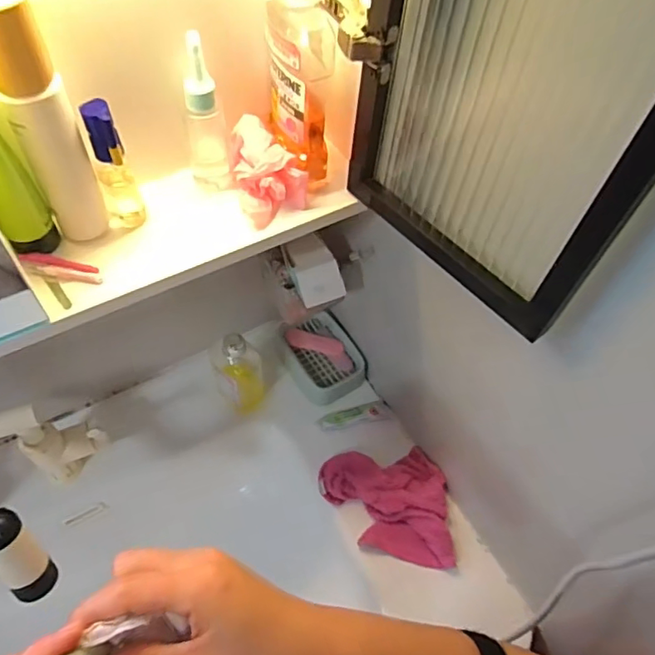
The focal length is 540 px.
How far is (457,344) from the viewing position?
54.7cm

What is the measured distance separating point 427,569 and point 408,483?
99 mm

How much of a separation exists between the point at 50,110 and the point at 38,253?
11.5 cm

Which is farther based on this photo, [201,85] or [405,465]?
[405,465]

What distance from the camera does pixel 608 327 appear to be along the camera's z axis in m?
0.390

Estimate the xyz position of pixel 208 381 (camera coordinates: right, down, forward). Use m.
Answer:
(-0.162, 0.073, 0.729)

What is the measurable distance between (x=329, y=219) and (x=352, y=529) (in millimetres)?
393

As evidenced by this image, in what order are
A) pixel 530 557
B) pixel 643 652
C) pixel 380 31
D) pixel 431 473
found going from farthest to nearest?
pixel 431 473
pixel 530 557
pixel 643 652
pixel 380 31

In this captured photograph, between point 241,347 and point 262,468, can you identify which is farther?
point 262,468

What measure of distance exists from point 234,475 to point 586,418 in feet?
1.488

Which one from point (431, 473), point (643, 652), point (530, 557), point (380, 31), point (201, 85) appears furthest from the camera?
point (431, 473)

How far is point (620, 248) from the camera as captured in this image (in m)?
0.353

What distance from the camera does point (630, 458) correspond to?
0.419m

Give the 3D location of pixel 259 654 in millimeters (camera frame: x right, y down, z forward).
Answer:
(-35, 170, 277)

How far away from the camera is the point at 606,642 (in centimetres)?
53.7

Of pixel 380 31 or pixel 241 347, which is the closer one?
pixel 380 31

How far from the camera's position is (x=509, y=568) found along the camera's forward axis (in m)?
0.629

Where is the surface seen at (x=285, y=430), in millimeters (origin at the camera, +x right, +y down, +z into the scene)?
(-55, 134, 704)

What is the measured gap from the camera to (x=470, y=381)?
1.800 feet

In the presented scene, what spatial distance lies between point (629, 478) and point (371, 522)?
0.319 metres

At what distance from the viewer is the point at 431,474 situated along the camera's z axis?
67.4 centimetres

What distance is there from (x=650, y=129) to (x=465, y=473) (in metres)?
0.450

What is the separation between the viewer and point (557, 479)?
19.46 inches
